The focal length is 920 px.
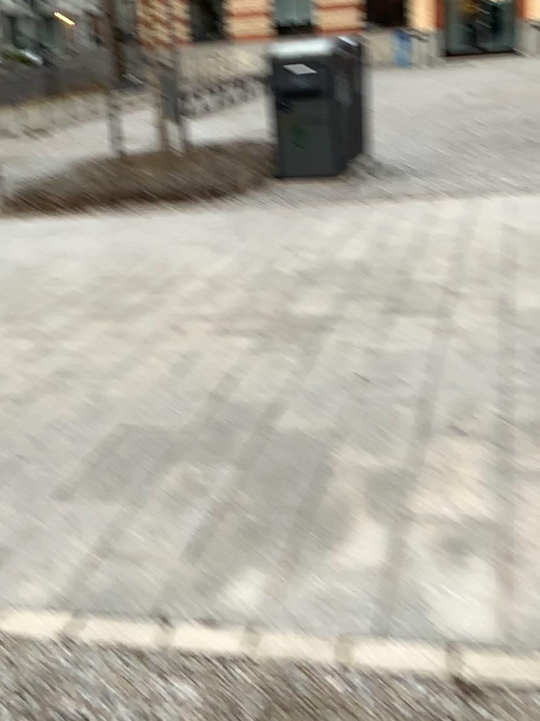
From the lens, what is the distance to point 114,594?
2.63 meters

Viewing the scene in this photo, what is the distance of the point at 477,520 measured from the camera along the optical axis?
9.30 feet

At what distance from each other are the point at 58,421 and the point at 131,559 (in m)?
1.34

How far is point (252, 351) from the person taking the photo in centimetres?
450

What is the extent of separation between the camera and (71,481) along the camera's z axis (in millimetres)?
3360

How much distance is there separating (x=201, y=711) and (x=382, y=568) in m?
0.70

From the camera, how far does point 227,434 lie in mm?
3655

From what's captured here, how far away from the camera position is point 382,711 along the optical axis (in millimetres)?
2147

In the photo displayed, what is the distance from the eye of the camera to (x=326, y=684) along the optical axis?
88.3 inches

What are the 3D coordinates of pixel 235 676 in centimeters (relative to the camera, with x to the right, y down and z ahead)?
(-8, 75, 228)

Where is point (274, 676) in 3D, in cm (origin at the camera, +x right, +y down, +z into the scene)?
(1, 75, 227)

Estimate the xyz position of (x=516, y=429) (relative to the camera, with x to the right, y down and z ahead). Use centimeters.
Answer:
(90, 25, 343)

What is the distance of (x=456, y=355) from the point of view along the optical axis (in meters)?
4.15

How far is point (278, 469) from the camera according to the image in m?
3.31
